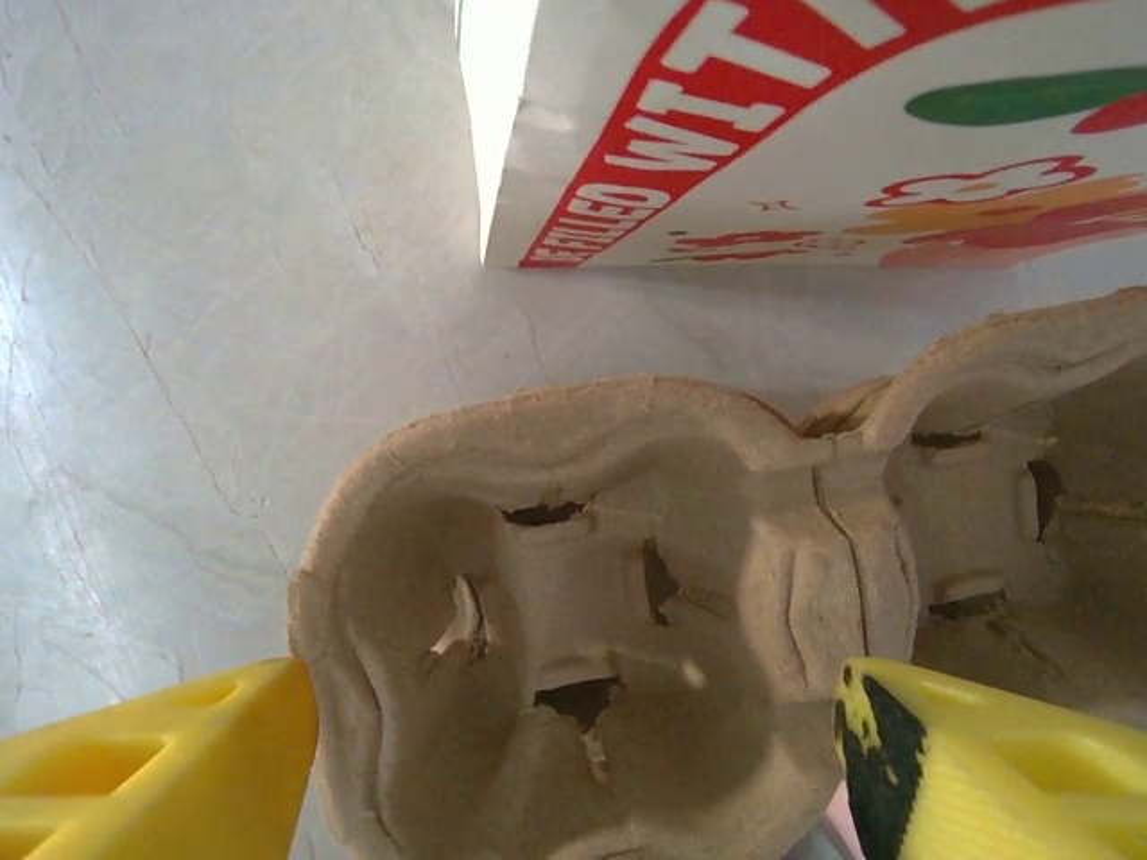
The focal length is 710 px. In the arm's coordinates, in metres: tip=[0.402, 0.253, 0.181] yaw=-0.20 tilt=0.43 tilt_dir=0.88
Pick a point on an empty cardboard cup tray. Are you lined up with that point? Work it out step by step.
Empty cardboard cup tray: at (592, 592)
Going straight down, the gripper lands at: (505, 554)
Error right in the picture ~ 0.022 m
Error up in the picture ~ -0.011 m
Picture right, in the arm's axes = (cos(yaw), sin(yaw)) = (cos(-0.20), sin(-0.20)) = (0.980, -0.199)
Picture up, in the arm's axes = (-sin(yaw), cos(yaw)) = (0.199, 0.980)
Move = error right * picture right + error up * picture up = 0.022 * (0.980, -0.199) + (-0.011) * (0.199, 0.980) = (0.019, -0.015) m
Target = tip + move = (0.402, 0.253) + (0.019, -0.015) = (0.421, 0.238) m
Distance to move = sqrt(0.019**2 + (-0.015)**2) = 0.024 m
Lined up (within 0.02 m)? 0.024 >= 0.02, so no
